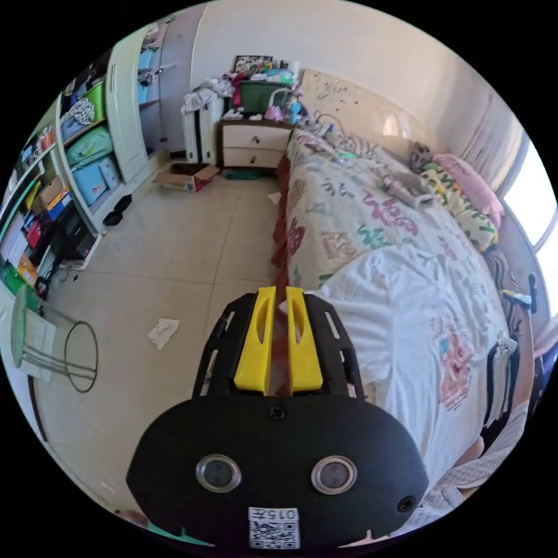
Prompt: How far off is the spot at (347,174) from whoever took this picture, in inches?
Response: Roughly 23.8 in.

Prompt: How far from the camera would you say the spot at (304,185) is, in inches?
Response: Roughly 20.9 in.

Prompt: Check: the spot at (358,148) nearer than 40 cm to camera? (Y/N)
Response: N.

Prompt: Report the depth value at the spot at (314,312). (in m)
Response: Roughly 0.096 m.

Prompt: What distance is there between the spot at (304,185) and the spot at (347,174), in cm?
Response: Roughly 26.2 cm.

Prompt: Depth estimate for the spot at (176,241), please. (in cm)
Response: Roughly 90.2 cm.

